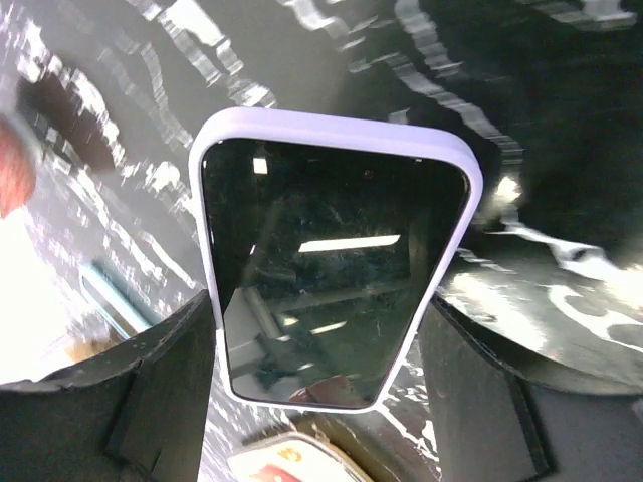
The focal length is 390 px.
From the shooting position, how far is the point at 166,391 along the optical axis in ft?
0.278

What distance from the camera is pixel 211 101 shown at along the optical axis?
0.583ft

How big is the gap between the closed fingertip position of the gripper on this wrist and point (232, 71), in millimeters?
98

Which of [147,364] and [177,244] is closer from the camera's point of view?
[147,364]

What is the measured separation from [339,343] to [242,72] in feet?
0.369

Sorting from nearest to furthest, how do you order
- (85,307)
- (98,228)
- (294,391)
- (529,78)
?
(529,78)
(294,391)
(98,228)
(85,307)

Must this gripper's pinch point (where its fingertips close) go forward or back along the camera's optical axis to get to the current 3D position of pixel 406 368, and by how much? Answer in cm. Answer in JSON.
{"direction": "forward", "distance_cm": 5.3}

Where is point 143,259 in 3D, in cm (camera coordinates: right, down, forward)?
(-15.9, 1.2, 34.1)

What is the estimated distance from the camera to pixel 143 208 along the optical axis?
283 millimetres

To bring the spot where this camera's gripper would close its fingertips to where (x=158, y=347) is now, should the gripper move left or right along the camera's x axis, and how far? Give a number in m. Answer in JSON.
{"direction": "left", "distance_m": 0.036}

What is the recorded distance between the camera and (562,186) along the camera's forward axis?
0.361 feet

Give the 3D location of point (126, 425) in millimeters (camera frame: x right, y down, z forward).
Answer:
(-34, 30, 66)

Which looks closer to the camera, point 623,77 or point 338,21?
point 623,77

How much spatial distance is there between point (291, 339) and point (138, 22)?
15.8 cm

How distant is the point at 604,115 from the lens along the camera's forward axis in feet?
0.314

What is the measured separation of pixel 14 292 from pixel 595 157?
84.9cm

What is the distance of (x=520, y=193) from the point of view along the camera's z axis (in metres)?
0.118

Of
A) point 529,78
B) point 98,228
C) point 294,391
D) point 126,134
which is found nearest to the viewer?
point 529,78

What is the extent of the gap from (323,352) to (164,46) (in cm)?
15.1

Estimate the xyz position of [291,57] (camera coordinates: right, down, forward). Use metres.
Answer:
(-0.012, -0.067, 0.140)

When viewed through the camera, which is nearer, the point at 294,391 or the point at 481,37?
the point at 481,37

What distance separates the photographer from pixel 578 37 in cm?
9.1

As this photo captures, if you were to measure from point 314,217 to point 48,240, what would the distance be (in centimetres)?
54.2

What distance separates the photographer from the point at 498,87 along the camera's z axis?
0.348ft

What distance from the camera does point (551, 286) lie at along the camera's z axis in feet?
0.425

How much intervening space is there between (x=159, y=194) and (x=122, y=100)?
61 mm

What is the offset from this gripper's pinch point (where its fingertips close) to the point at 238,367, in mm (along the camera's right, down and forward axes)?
(-32, 28, 4)
